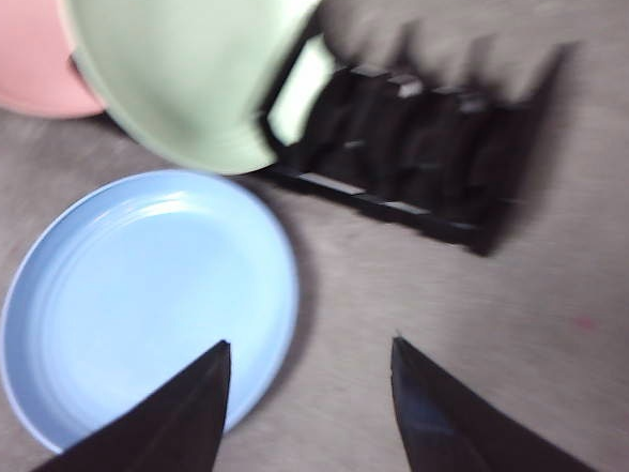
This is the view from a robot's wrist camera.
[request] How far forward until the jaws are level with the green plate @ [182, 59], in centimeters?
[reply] Estimated 24.7 centimeters.
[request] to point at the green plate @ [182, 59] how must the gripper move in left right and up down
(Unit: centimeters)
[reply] Roughly 8.6 centimeters to the left and 6.7 centimeters up.
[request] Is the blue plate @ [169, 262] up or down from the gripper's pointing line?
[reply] For pointing at the blue plate @ [169, 262], the required vertical shift in gripper coordinates is down.
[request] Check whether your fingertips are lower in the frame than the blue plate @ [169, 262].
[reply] Yes.
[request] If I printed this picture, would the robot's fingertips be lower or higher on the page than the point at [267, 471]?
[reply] In the picture, the robot's fingertips appear higher than the point at [267, 471].
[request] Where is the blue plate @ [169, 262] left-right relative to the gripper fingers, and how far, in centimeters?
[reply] Should be 10.2 centimeters to the left.
